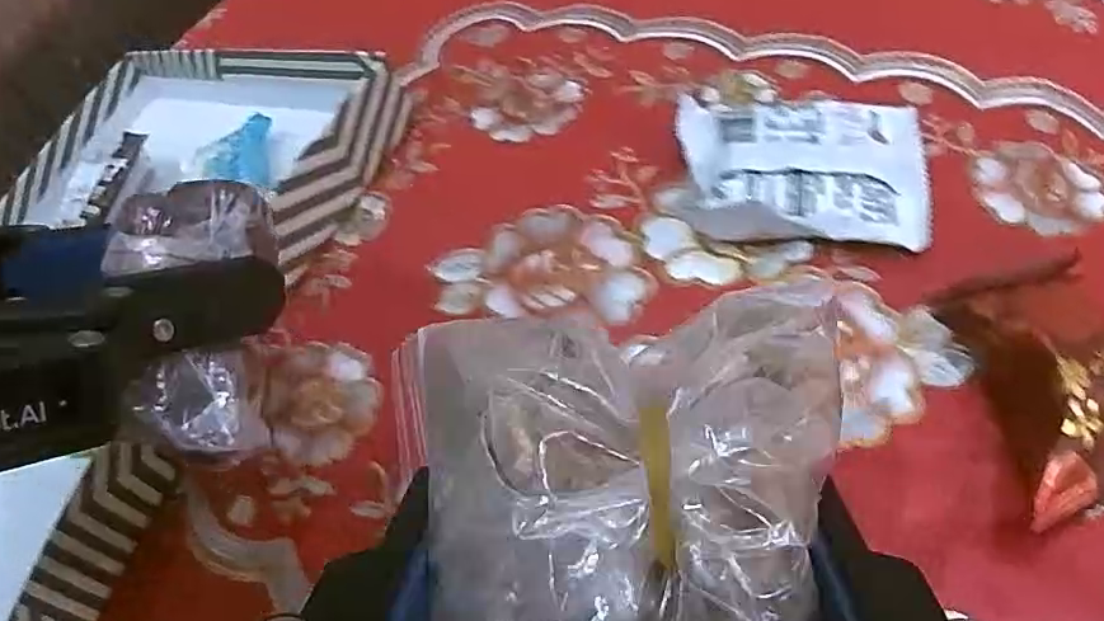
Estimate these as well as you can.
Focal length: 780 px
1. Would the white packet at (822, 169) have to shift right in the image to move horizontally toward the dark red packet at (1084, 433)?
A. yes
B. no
A.
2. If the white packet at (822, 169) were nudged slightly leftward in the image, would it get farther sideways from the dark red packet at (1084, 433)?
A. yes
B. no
A.
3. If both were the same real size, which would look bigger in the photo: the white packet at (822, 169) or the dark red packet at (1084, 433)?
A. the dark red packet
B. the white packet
A.
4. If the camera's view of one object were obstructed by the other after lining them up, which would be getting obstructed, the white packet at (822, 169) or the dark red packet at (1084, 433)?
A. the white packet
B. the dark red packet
A.
